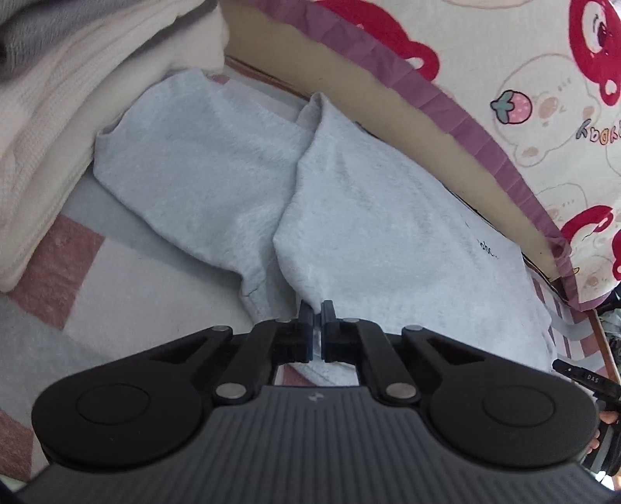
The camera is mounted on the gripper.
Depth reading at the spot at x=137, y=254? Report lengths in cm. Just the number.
16.0

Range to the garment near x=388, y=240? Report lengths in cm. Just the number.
28.8

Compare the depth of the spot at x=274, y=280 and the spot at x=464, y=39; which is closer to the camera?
spot at x=274, y=280

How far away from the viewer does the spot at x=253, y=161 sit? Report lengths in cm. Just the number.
25.4

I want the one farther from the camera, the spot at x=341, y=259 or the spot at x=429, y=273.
spot at x=429, y=273

